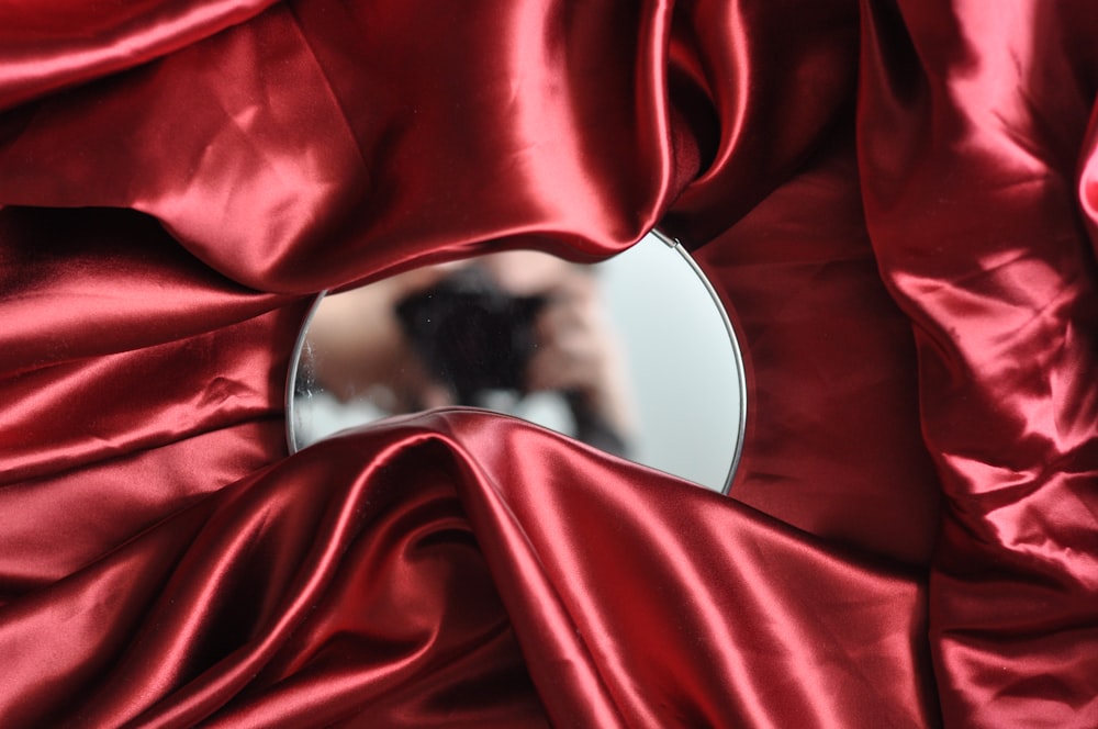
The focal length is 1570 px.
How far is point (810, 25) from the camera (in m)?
0.529
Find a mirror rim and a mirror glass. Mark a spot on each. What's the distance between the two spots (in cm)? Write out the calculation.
Mirror rim: pixel (693, 267), depth ≈ 55.2 cm
Mirror glass: pixel (537, 356), depth ≈ 54.6 cm
Offset across the image ≈ 6.3 cm
Depth offset = 55.2 - 54.6 = 0.6 cm
Total distance = sqrt(offset across the image^2 + depth offset^2) = sqrt(6.3^2 + 0.6^2) = 6.3 cm
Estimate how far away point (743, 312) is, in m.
0.563
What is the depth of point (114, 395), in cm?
54.7
